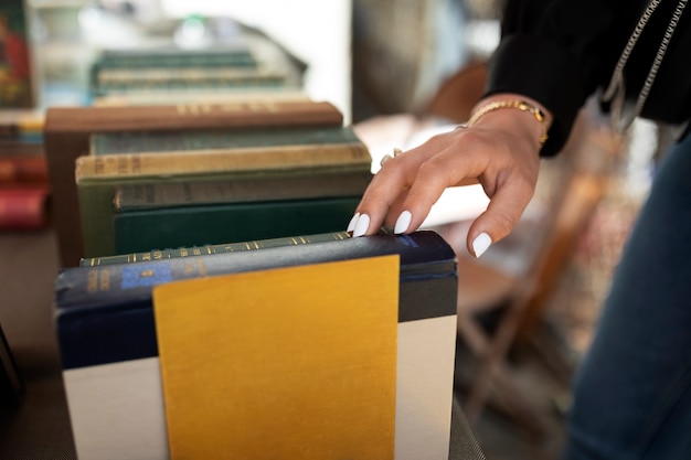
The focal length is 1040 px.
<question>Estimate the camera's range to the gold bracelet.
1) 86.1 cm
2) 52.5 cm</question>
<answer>1</answer>
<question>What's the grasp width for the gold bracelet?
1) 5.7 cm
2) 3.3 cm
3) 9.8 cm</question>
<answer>1</answer>
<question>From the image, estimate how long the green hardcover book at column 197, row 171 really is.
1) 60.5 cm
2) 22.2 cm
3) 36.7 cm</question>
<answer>2</answer>
